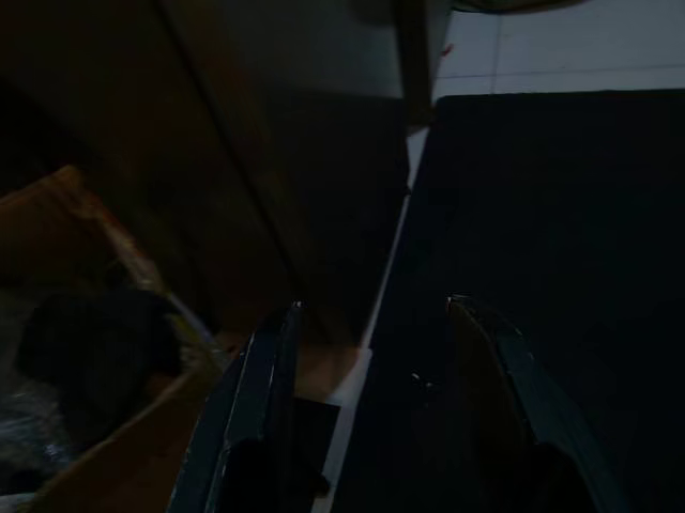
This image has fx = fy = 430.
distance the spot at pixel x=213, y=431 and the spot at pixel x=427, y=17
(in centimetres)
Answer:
Approximately 115.6 centimetres.
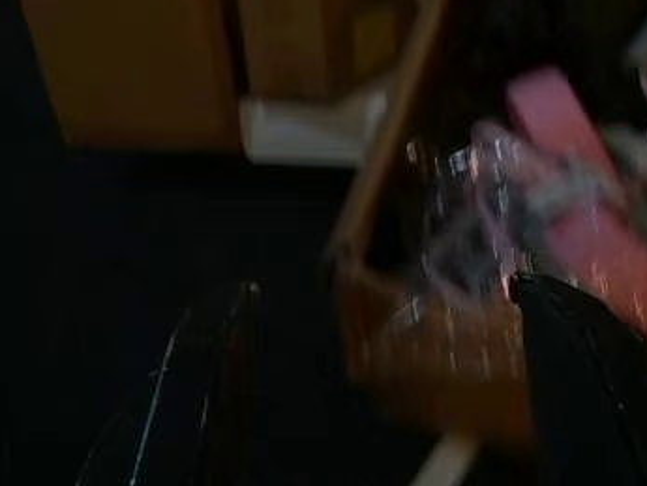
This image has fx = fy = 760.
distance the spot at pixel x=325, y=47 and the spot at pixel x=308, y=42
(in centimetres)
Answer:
Approximately 2.0 centimetres.
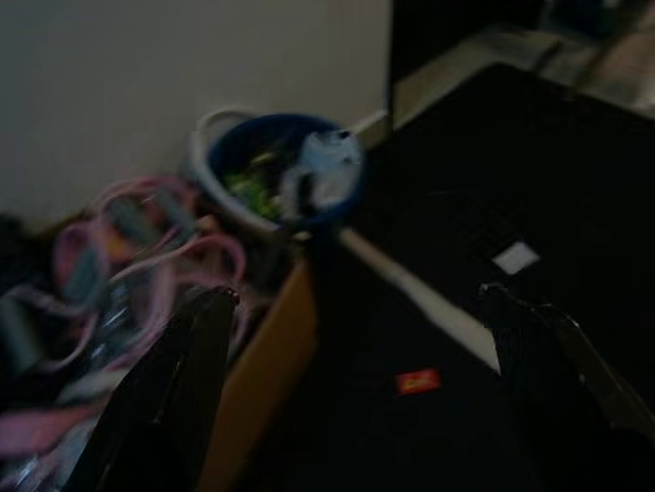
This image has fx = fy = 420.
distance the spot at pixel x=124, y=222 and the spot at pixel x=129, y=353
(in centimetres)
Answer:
Approximately 19.4 centimetres.
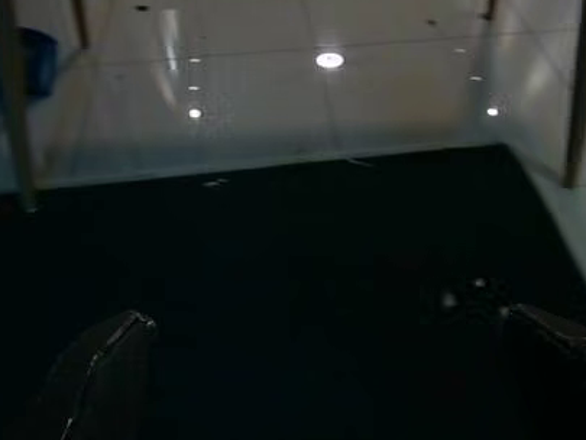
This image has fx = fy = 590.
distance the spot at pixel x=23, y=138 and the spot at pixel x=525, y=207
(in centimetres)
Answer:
Approximately 92.7 centimetres.
